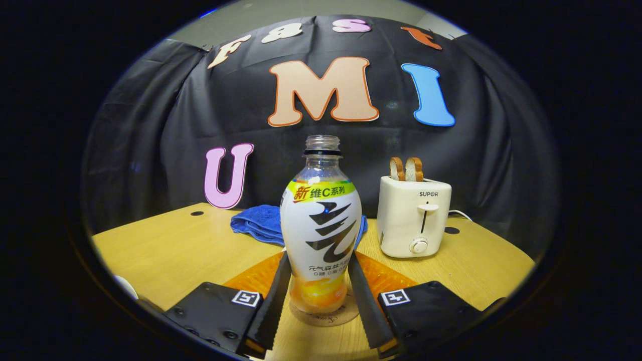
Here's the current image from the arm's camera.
farther item, point 257,87 vs point 191,138:
point 191,138
closest to lens, point 335,162 or point 381,189:
point 335,162
distance camera to point 293,291 (centimetres):
11.8
point 444,241 z distance from camera (centimetres):
25.3
point 325,159 z-depth (centimetres):
10.1
point-to-point distance point 325,159–point 191,138 (centimetres):
82.3
distance between point 257,87 and point 381,189 (centimetres):
60.6
